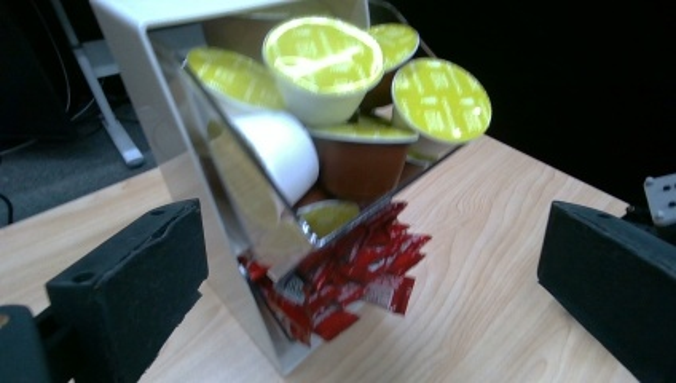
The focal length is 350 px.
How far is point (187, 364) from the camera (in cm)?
28.1
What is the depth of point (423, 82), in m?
0.18
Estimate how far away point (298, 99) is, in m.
0.14
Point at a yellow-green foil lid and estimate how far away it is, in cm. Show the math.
Location: (440, 96)
Opposite edges: (392, 84), (490, 116)
Span in the image = √((490 - 392)² + (116 - 84)²) = 103 px
Physical span ≈ 5.3 cm
Depth = focal length × physical span / span in the image = 350 × 5.3 / 103 = 18.0 cm
